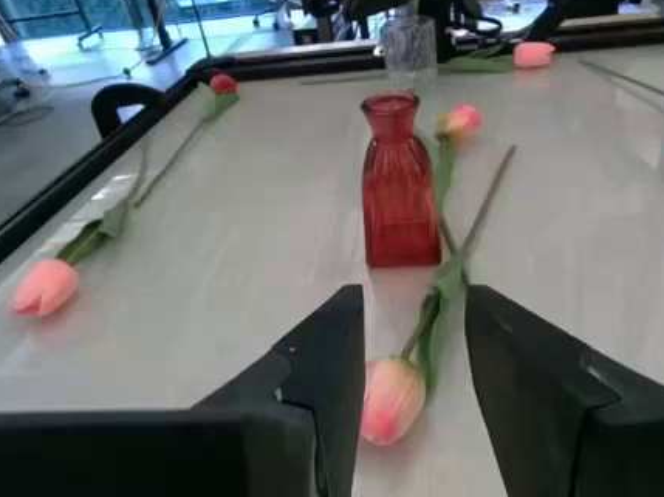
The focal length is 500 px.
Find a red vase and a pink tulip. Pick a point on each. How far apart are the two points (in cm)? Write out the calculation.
Red vase: pixel (400, 203), depth ≈ 32.8 cm
Pink tulip: pixel (397, 383), depth ≈ 23.4 cm
Gap across the image ≈ 8.8 cm
Depth gap = 32.8 − 23.4 = 9.4 cm
Total distance = √(gap across the image² + depth gap²) = √(8.8² + 9.4²) = 12.9 cm
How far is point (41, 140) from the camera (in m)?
3.021
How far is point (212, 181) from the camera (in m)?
0.497
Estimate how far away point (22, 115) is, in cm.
345.9
